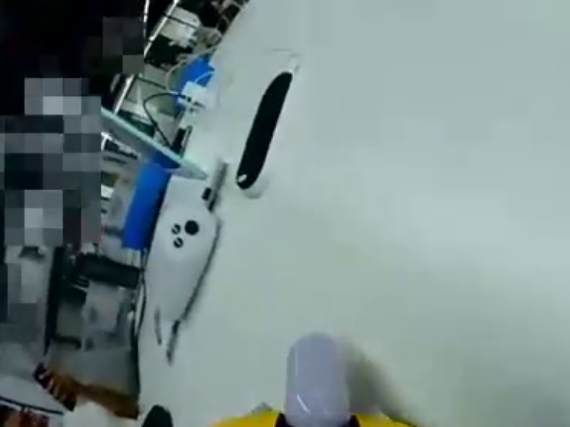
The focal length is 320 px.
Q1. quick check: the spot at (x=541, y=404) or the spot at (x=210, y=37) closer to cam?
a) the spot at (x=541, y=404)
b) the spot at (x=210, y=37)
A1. a

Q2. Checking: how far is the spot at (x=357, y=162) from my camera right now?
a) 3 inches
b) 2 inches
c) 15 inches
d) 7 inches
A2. d

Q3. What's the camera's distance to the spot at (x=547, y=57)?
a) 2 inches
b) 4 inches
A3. b

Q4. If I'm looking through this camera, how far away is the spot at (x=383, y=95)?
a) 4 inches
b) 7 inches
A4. b

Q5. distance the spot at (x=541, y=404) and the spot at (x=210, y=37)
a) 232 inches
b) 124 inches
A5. a

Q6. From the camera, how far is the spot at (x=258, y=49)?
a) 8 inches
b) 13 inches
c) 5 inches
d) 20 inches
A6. d

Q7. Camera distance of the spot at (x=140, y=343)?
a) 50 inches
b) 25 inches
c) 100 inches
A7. b

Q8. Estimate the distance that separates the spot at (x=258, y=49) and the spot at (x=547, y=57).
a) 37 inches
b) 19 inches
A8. b

